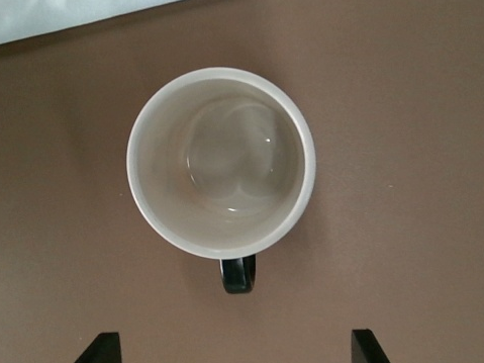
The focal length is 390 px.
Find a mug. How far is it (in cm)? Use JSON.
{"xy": [221, 152], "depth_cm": 28.4}
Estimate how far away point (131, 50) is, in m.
0.276
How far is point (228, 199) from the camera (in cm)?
28.7
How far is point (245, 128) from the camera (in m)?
0.280
